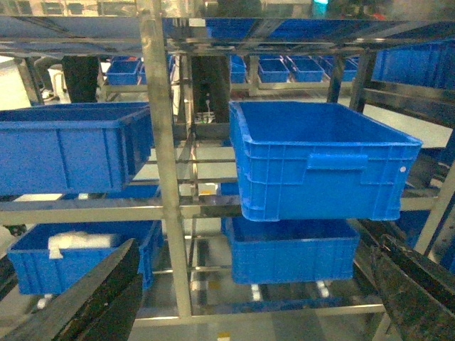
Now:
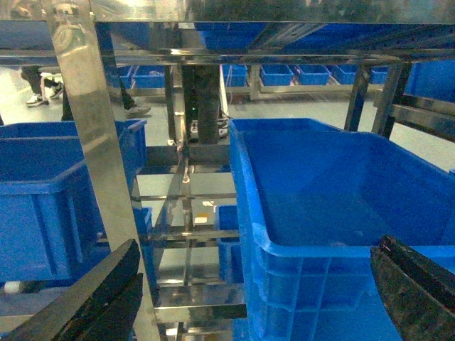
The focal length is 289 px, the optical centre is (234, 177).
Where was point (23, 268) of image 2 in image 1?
[92, 180]
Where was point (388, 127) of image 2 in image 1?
[360, 108]
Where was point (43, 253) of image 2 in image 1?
[105, 172]
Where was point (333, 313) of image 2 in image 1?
[289, 186]
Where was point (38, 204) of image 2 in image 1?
[105, 135]
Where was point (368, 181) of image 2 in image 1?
[335, 141]
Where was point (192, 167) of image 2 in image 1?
[198, 142]
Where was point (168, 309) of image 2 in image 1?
[189, 207]
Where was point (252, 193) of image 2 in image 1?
[244, 125]
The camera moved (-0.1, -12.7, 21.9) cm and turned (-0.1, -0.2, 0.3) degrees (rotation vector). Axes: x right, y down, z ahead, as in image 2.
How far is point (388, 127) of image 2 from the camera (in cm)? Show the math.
Match in image 1: (360, 108)
Lens distortion: small
Corrected for the turn = (360, 108) rotated by (0.1, 0.2, -0.3) degrees = (361, 107)
Disparity in x = 361 - 388 = -27 px
Pixels from centre = 361 - 234 = 127 px
Depth = (focal length × move right - pixels from centre × move ahead) / disparity = (289 × (-0.1) - 127 × 21.9) / (-27) = (-28.9 - 2781.3) / (-27) = -2810.2 / (-27) = 104.1 cm
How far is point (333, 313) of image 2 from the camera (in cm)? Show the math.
Match in image 1: (289, 186)
Lens distortion: small
Corrected for the turn = (289, 186) rotated by (0.1, 0.2, -0.3) degrees = (290, 185)
Disparity in y = 185 - 313 = -128 px
Pixels from centre = 185 - 177 = 8 px
Depth = (focal length × move down - pixels from centre × move ahead) / disparity = (289 × (-12.7) - 8 × 21.9) / (-128) = (-3670.3 - 175.2) / (-128) = -3845.5 / (-128) = 30.0 cm
